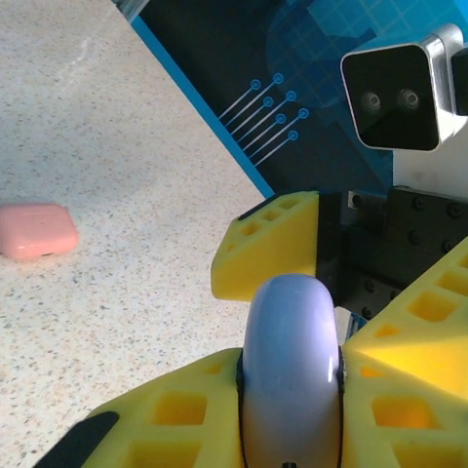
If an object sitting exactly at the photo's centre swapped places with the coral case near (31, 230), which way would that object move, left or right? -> Left.
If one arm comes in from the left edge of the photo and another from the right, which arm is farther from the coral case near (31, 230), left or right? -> Right.
